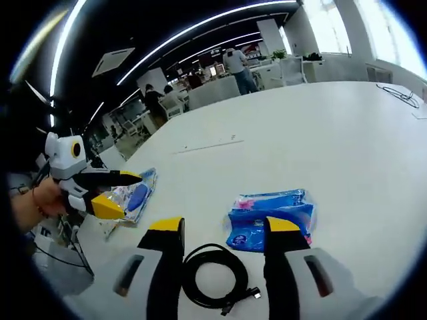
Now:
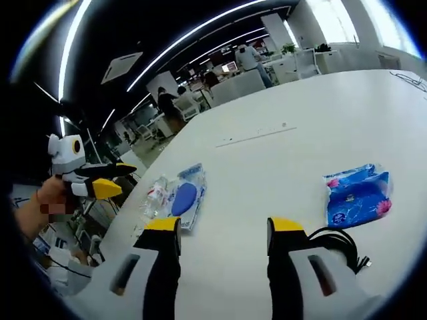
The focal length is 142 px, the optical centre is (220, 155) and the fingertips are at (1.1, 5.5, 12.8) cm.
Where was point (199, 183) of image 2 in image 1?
[149, 185]
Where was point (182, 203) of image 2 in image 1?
[135, 201]
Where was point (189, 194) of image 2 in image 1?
[141, 193]
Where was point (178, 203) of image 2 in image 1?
[133, 200]
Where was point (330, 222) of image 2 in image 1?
[229, 241]
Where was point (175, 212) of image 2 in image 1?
[129, 207]
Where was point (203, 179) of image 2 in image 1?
[153, 182]
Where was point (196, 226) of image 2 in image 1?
[140, 220]
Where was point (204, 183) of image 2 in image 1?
[153, 186]
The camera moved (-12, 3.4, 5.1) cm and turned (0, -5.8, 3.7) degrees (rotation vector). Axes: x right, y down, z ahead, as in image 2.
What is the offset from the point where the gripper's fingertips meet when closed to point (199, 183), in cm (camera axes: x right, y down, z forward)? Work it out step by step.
Same point in image 1: (149, 185)
Lens distortion: too large to triangulate
Estimated depth ~ 37.6 cm
Right of the camera ~ -5.9 cm
Down from the camera ~ 7.6 cm
Offset = (right, down, depth) - fingertips = (-5.9, 7.6, 37.6) - (1.1, 5.5, 12.8) = (-7.0, 2.1, 24.8) cm
Would closing now pinch that exact spot? no
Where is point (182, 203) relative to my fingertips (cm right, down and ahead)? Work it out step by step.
Same point in image 1: (135, 201)
Lens distortion: too large to triangulate
Estimated depth ~ 34.4 cm
Right of the camera ~ -10.0 cm
Down from the camera ~ 12.5 cm
Offset = (right, down, depth) - fingertips = (-10.0, 12.5, 34.4) - (1.1, 5.5, 12.8) = (-11.1, 7.0, 21.6) cm
Would closing now pinch that exact spot? no
